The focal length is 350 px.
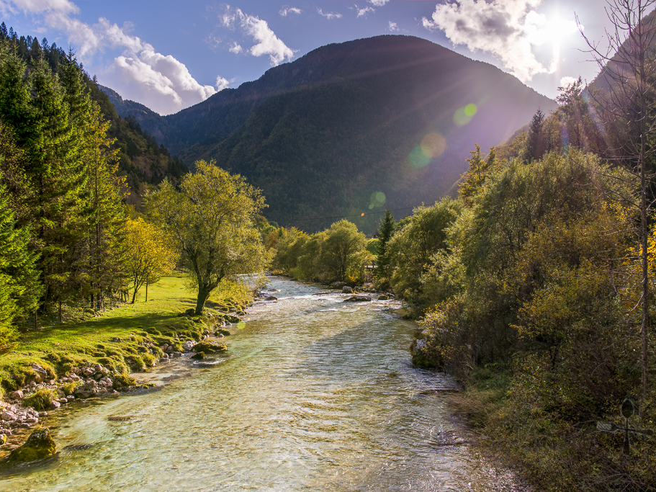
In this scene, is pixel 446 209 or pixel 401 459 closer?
pixel 401 459

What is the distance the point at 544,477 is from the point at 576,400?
2.64 metres

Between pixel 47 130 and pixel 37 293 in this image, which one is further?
pixel 47 130

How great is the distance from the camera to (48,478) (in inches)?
384

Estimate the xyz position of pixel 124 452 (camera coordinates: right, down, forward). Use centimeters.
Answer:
(-665, 672, 1140)

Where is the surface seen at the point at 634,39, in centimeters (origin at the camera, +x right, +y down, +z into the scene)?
(701, -474, 831)

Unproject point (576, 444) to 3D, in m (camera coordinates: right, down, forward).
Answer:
(6.56, 5.26, 9.54)

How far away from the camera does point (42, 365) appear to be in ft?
51.3

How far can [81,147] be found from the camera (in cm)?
2462

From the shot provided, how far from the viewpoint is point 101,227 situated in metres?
28.0

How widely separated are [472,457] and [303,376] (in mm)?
9947

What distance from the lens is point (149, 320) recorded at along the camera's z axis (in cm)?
2797

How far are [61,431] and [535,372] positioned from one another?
17043mm

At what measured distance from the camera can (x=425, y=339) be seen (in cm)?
2206

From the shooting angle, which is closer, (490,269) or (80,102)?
(490,269)

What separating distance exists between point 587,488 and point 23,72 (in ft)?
108

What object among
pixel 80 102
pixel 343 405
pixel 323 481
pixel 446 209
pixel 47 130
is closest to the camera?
pixel 323 481

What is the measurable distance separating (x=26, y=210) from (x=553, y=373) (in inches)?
1045

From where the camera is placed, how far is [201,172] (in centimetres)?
3294

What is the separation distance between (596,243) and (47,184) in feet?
96.1

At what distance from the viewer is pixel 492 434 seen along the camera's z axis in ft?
39.3

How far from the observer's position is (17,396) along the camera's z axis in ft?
44.8

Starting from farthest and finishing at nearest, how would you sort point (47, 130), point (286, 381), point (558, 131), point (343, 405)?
1. point (558, 131)
2. point (47, 130)
3. point (286, 381)
4. point (343, 405)
